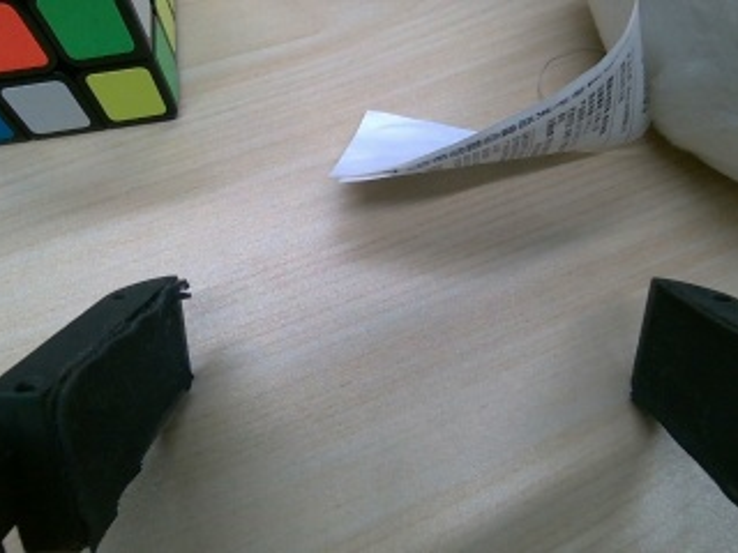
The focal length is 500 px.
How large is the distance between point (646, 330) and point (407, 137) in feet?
0.23

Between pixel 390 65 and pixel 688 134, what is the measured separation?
0.08m

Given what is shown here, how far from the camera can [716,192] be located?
0.12 meters

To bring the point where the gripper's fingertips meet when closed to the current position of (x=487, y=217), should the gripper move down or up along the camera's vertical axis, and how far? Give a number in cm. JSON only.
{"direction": "up", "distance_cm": 2.1}

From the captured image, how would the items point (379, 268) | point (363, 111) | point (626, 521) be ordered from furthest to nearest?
point (363, 111)
point (379, 268)
point (626, 521)

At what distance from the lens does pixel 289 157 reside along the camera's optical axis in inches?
4.93

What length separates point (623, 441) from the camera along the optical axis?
3.73 inches

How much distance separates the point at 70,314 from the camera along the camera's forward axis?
0.11 meters

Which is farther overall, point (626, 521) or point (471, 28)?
point (471, 28)

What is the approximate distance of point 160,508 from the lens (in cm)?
8.9

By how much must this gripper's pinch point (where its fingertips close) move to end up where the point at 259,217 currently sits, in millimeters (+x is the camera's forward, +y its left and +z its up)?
(3, 35, 21)

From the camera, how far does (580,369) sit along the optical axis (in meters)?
0.10

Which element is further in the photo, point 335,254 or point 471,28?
point 471,28

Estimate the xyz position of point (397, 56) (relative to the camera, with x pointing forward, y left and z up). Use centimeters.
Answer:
(14.2, -0.8, 6.3)

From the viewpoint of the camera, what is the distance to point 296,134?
0.13 m

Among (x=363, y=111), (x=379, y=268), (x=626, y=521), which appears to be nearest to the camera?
(x=626, y=521)

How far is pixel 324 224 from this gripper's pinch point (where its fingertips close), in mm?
28

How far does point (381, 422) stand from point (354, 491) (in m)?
0.01

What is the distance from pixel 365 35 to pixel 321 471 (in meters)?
0.12

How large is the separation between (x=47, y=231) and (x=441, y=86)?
105 millimetres

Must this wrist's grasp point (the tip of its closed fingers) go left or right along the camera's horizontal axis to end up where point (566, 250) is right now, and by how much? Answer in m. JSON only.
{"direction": "right", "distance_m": 0.035}

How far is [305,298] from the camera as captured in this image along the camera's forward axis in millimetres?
108

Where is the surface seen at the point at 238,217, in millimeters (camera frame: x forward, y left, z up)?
(117, 30, 14)

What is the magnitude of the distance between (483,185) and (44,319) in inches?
4.04

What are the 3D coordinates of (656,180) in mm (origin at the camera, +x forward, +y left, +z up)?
(123, -71, 24)

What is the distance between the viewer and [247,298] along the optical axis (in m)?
0.11

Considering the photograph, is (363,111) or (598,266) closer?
(598,266)
